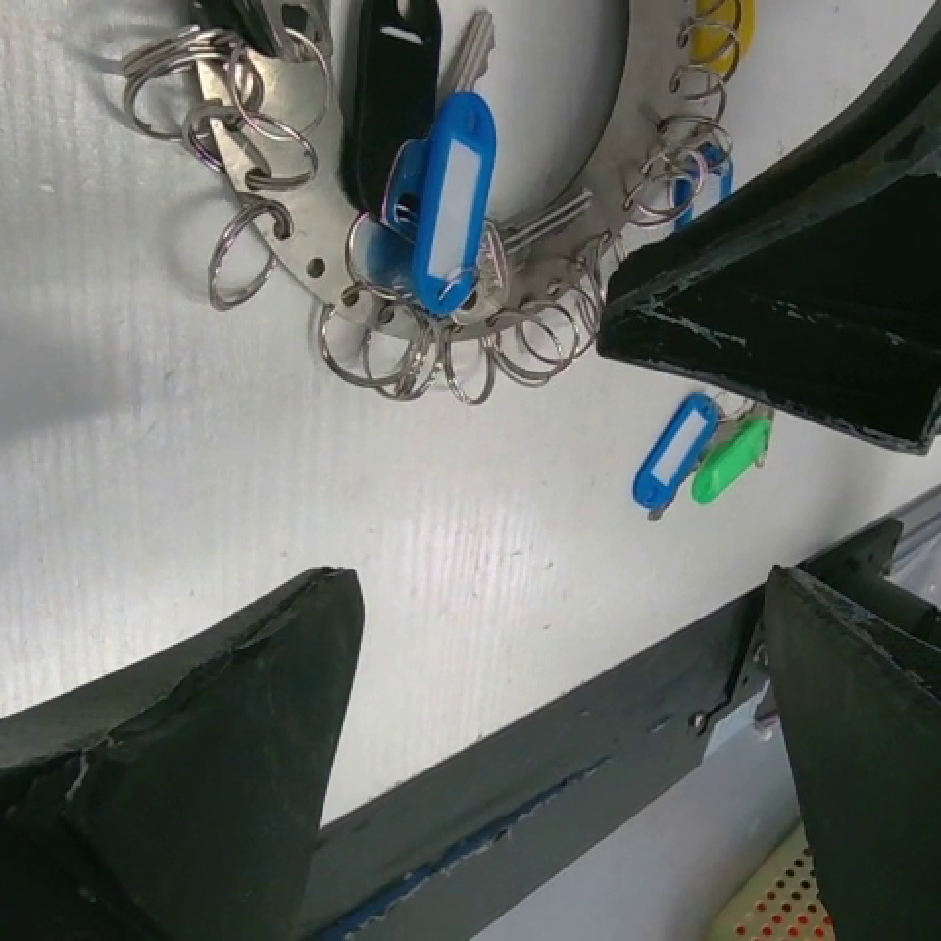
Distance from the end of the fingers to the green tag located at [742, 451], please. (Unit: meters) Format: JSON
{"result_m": 0.24}

